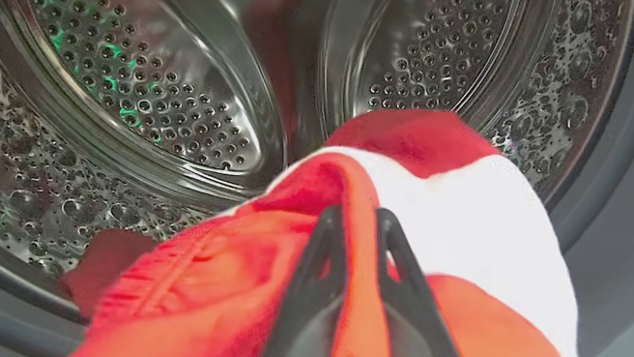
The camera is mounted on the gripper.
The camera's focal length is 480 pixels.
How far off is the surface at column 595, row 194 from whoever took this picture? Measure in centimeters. 14.0 cm
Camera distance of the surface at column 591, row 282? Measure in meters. 0.140 m
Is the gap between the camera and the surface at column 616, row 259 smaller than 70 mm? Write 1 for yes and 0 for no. 0
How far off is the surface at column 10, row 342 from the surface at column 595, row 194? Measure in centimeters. 22.5 cm
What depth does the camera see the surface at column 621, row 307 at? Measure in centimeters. 13.0 cm
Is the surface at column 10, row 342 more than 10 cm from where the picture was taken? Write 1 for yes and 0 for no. 1
